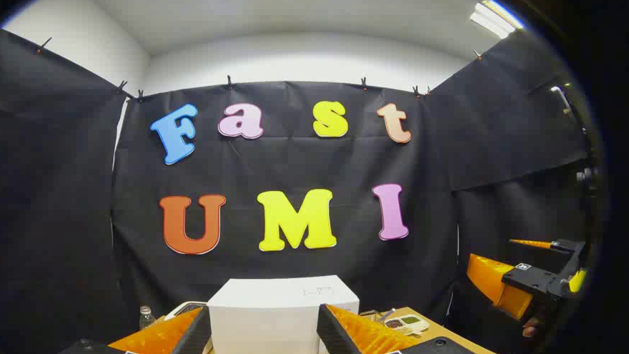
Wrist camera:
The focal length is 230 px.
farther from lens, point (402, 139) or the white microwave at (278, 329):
point (402, 139)
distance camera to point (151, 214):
810 millimeters
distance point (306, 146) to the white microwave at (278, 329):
880 millimeters
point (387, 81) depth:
1398 millimeters
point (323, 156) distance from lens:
1093 millimeters
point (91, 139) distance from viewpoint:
648 millimeters
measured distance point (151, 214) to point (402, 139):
1318 millimeters
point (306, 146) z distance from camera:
1092 millimeters
